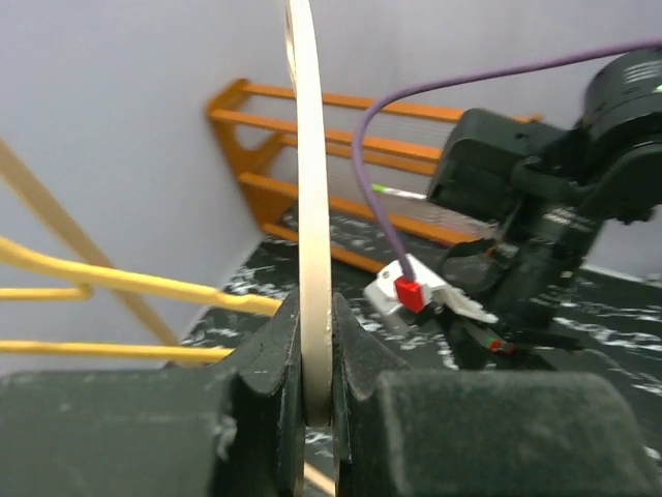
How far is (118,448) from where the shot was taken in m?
0.03

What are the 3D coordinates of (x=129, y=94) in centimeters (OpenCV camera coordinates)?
(-26.6, -21.4, 55.1)

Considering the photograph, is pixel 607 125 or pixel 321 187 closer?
pixel 321 187

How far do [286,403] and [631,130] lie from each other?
229 millimetres

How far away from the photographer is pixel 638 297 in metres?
0.62

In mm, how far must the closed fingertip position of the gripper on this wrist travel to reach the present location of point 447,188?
167

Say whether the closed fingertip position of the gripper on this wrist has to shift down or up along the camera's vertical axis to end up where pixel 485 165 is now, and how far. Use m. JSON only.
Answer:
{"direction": "up", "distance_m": 0.075}

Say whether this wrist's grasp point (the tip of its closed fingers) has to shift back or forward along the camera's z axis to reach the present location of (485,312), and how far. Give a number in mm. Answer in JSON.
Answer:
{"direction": "forward", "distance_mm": 131}

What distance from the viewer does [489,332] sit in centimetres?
26.8

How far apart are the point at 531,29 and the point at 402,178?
0.26m

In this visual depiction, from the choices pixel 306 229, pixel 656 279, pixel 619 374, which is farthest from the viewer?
pixel 656 279

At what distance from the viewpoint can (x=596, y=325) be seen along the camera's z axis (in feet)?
1.97

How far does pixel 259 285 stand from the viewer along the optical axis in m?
0.78

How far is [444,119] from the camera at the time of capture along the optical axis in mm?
530

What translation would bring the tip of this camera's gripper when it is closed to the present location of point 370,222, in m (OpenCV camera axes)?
(0.098, -0.079, 0.684)

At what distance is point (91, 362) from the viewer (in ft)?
1.95

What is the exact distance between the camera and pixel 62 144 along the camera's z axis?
0.49 meters

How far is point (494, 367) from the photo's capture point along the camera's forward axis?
0.26 meters

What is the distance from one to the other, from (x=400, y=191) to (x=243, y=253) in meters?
0.35

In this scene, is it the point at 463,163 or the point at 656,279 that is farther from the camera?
the point at 656,279

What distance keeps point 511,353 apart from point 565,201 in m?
0.10

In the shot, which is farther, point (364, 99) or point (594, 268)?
point (594, 268)

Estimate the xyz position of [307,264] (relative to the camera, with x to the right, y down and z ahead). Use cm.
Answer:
(-0.4, 0.3, 9.2)

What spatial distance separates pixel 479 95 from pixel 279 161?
386 millimetres

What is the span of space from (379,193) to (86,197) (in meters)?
0.43

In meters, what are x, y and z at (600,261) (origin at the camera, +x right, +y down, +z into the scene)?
(0.462, 0.017, 0.669)

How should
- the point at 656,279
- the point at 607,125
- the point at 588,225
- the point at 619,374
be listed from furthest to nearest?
the point at 656,279 → the point at 619,374 → the point at 588,225 → the point at 607,125
